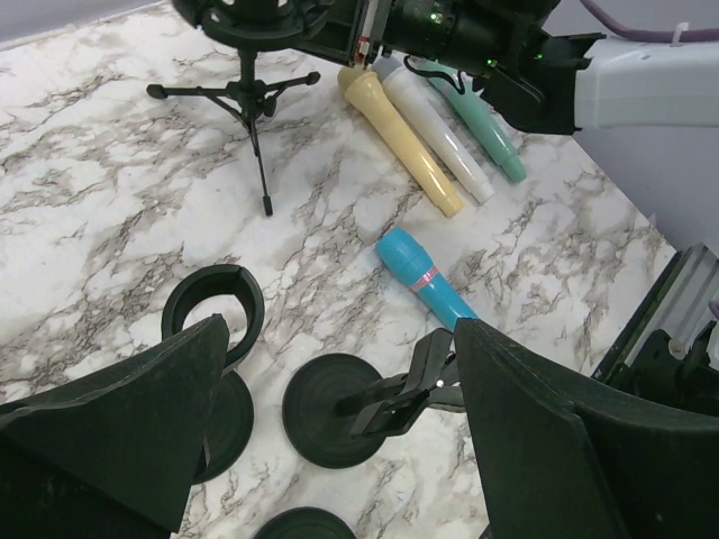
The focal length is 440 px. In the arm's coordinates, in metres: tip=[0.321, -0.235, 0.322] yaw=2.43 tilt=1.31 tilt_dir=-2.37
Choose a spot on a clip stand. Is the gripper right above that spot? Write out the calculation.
Clip stand: at (340, 410)
Where the gripper would land: (257, 421)
Gap right in the picture ≈ 0.075 m
Gap up in the picture ≈ 0.011 m
Picture right, in the arm's axes = (cos(yaw), sin(yaw)) = (cos(2.43), sin(2.43)) = (-0.757, 0.653)
Picture up, in the arm's axes = (-sin(yaw), cos(yaw)) = (-0.653, -0.757)
Move = gap right × picture right + gap up × picture up = 0.075 × (-0.757, 0.653) + 0.011 × (-0.653, -0.757) = (-0.064, 0.041) m
Target = tip + move = (0.321, -0.235) + (-0.064, 0.041) = (0.257, -0.194) m
Distance to move = √((-0.064)² + 0.041²) = 0.076 m
Lined up (within 0.02 m)? 0.076 ≥ 0.02, so no
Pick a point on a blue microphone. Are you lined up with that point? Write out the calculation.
Blue microphone: at (402, 255)
Where the gripper would land: (257, 421)
Gap right in the picture ≈ 0.135 m
Gap up in the picture ≈ 0.172 m
Picture right, in the arm's axes = (cos(yaw), sin(yaw)) = (cos(2.43), sin(2.43)) = (-0.757, 0.653)
Picture up, in the arm's axes = (-sin(yaw), cos(yaw)) = (-0.653, -0.757)
Move = gap right × picture right + gap up × picture up = 0.135 × (-0.757, 0.653) + 0.172 × (-0.653, -0.757) = (-0.215, -0.042) m
Target = tip + move = (0.321, -0.235) + (-0.215, -0.042) = (0.106, -0.277) m
Distance to move = √((-0.215)² + (-0.042)²) = 0.219 m
Lined up (within 0.02 m)? 0.219 ≥ 0.02, so no
